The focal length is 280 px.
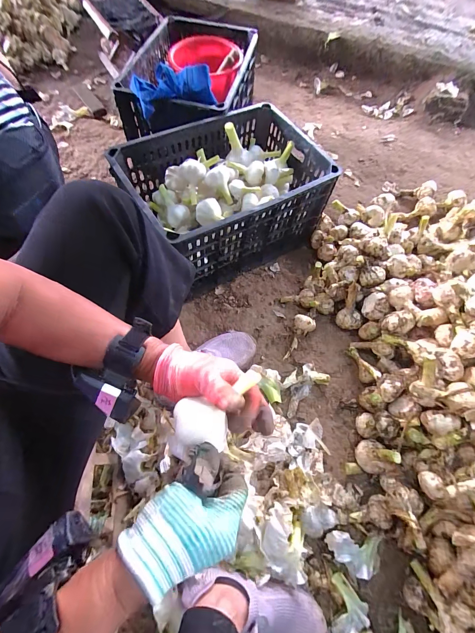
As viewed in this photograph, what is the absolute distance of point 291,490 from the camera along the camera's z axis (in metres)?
0.505

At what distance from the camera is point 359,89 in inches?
41.44

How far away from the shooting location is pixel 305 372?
0.601 m

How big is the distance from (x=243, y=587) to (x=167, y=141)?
33.84 inches

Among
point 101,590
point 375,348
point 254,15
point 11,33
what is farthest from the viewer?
point 11,33

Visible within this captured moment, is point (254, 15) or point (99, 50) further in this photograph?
point (99, 50)

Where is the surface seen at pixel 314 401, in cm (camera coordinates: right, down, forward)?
(16.5, 18.2, 60.4)

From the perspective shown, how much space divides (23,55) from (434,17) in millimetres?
1553

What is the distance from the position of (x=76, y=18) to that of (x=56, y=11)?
8.1 centimetres

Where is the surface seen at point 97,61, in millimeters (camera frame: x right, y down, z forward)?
(-541, -986, 1083)

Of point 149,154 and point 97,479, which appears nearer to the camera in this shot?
point 97,479

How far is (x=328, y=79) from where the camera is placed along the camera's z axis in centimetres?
106.9

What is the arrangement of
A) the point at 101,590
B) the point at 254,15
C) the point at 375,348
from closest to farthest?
the point at 101,590 < the point at 375,348 < the point at 254,15

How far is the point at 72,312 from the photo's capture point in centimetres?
29.2

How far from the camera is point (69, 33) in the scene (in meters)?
1.161

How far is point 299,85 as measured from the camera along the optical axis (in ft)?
3.320

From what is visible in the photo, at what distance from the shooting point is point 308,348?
25.70 inches

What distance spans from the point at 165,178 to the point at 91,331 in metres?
0.511

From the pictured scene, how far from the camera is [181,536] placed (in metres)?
0.204

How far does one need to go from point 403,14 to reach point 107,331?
1594 millimetres

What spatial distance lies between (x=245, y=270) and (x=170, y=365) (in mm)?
494

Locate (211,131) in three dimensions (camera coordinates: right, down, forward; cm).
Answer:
(-6.1, -43.9, 66.8)

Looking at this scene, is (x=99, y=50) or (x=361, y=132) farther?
(x=99, y=50)
